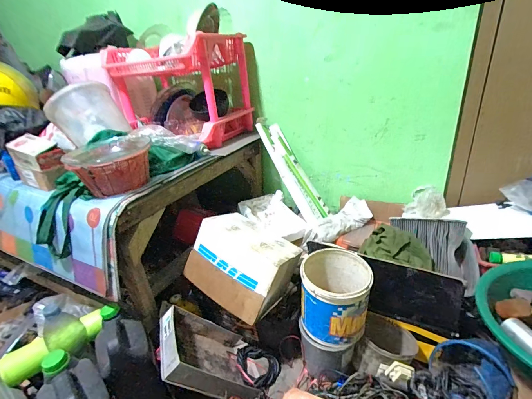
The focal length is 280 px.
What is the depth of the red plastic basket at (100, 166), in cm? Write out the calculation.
Edge pixels: (63, 165), (150, 139)
Real span ≈ 24.1 cm
Span in the image = √((150 − 63)² + (165 − 139)²) = 91 px
Depth = focal length × real span / span in the image = 280 × 24.1 / 91 = 74.2 cm
